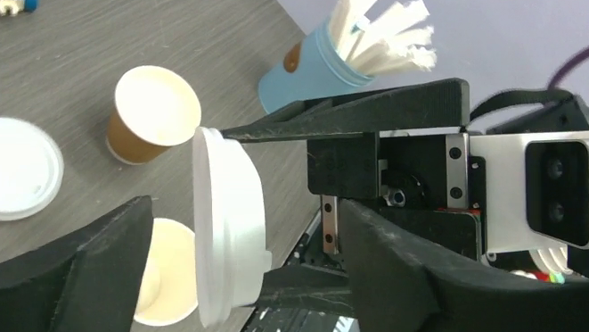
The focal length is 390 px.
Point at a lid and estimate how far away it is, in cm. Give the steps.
Position in the image: (3, 157)
Edges: (3, 118), (3, 219)
Size in the image = 219 - 118 = 101 px
Actual size ~ 9.4 cm
Distance from the camera = focal length * actual size / size in the image = 390 * 9.4 / 101 = 36.3 cm
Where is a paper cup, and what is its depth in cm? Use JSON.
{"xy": [155, 118], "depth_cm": 37.4}
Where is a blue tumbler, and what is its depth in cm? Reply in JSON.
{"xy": [313, 75], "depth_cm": 50.9}
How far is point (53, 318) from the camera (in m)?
0.076
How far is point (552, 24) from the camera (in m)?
0.555
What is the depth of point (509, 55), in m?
0.607
